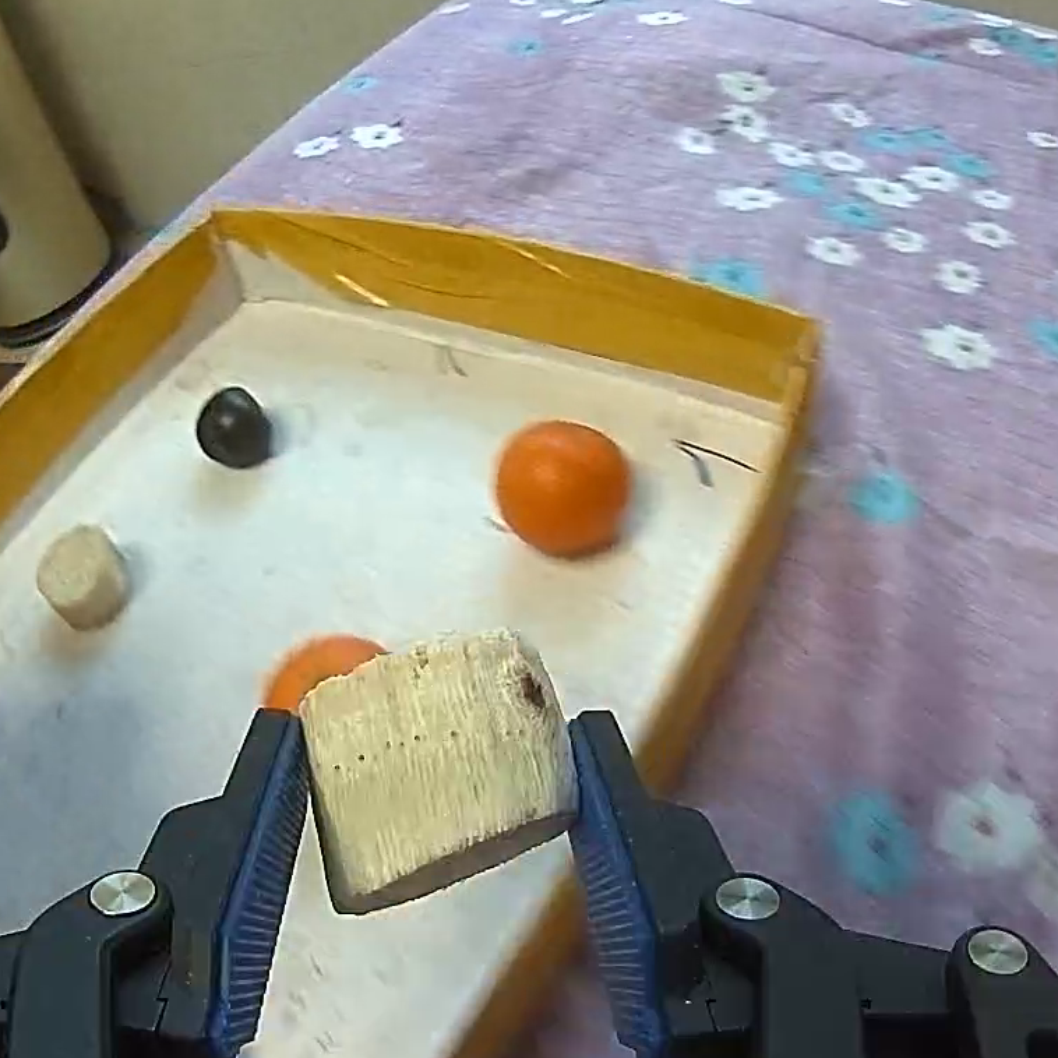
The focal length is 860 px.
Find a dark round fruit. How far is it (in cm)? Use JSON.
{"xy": [233, 427], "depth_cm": 26.6}
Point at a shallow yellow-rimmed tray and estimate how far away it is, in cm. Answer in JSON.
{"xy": [397, 351], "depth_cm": 29.4}
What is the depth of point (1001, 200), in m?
0.283
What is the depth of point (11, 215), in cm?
162.7
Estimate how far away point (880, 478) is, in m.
0.215
